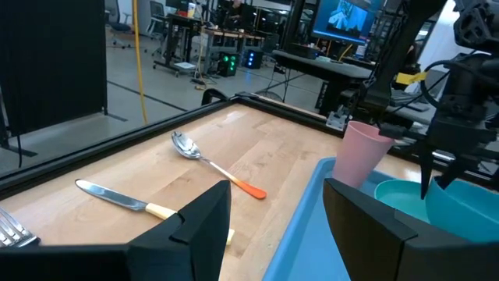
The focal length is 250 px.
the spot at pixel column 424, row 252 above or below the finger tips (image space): Below
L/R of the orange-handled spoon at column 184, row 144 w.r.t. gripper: Left
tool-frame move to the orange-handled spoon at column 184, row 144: 5 inches left, then 4 inches down, then 12 inches forward
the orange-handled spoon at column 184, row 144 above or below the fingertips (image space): Above
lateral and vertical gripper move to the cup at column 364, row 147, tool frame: 7 inches right, then 4 inches down
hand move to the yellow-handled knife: 8 inches left, then 4 inches down, then 7 inches forward
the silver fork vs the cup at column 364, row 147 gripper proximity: The silver fork
